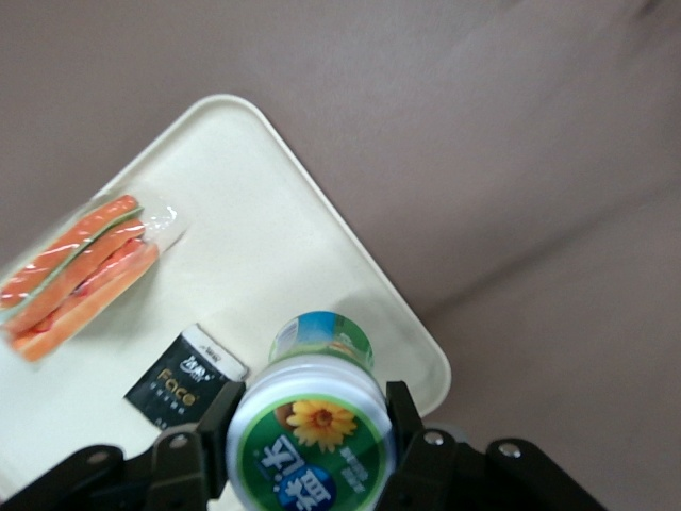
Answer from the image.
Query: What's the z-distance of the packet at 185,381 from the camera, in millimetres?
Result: 290
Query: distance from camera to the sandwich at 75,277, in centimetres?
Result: 24.0
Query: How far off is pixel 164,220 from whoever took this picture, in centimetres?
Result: 29.4
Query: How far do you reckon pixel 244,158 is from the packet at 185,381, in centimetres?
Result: 16.3
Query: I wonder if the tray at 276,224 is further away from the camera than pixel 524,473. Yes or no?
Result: Yes
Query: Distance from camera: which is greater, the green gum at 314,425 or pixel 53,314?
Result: pixel 53,314
